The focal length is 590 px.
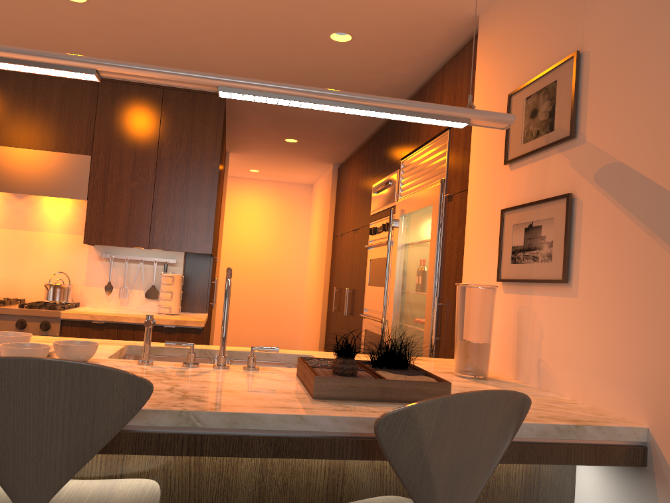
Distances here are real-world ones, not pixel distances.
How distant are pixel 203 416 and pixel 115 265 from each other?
3.40 meters

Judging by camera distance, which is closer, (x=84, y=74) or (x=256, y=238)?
(x=84, y=74)

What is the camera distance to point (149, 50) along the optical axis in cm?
368

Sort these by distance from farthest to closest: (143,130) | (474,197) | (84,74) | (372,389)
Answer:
(143,130), (474,197), (84,74), (372,389)

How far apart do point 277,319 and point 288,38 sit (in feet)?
17.4

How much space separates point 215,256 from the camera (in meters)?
5.66

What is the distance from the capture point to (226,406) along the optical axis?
4.61 ft

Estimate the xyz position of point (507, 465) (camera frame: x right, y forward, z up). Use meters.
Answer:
(0.52, 1.78, -0.65)

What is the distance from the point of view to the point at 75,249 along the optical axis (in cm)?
439

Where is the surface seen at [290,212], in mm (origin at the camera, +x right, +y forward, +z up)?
(-629, 8255, 544)

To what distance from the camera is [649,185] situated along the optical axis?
1613 mm

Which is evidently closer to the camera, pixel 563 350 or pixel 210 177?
pixel 563 350

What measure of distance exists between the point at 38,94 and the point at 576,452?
160 inches

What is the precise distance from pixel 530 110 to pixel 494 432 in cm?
150

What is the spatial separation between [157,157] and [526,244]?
2.91 m

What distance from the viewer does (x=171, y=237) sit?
4229 mm

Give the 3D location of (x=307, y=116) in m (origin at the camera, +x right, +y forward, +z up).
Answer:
(-0.23, 4.90, 1.12)

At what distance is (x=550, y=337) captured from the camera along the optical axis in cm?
203

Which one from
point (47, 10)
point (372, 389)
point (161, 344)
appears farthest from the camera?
point (47, 10)

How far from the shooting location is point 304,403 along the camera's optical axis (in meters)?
1.50

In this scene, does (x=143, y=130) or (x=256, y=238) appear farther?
(x=256, y=238)

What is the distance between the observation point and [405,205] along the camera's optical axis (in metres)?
3.90

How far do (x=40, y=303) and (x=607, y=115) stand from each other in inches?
144
